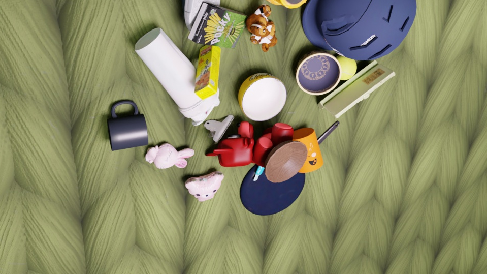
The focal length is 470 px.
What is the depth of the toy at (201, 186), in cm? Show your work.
Endpoints: (185, 186), (223, 176)
Real size: about 10.3 cm
Size in the image = sqrt((223 - 185)^2 + (186 - 176)^2) = 39 px
Depth = focal length * real size / size in the image = 470 * 10.3 / 39 = 124.1 cm
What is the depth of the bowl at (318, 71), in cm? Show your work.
Endpoints: (295, 74), (340, 74)
Real size: about 11.3 cm
Size in the image = 340 - 295 = 45 px
Depth = focal length * real size / size in the image = 470 * 11.3 / 45 = 118.0 cm
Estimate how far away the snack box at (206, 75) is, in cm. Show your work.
Endpoints: (207, 44), (204, 99)
Real size: about 11.7 cm
Size in the image = sqrt((207 - 204)^2 + (99 - 44)^2) = 55 px
Depth = focal length * real size / size in the image = 470 * 11.7 / 55 = 100.0 cm
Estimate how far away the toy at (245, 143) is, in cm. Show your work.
Endpoints: (205, 154), (293, 129)
Real size: about 22.1 cm
Size in the image = sqrt((293 - 205)^2 + (154 - 129)^2) = 91 px
Depth = focal length * real size / size in the image = 470 * 22.1 / 91 = 114.1 cm
